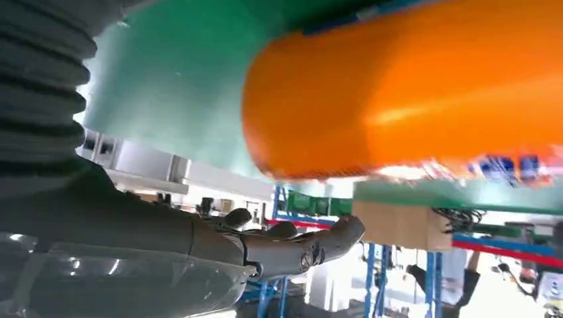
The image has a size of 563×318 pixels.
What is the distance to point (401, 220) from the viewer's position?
2.310 feet

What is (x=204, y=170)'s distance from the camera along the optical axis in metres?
1.236

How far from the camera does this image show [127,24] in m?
0.160

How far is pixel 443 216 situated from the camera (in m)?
0.716

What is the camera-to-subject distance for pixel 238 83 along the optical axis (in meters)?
0.221

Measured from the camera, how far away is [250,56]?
0.180 metres

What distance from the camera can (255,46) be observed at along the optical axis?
168 millimetres
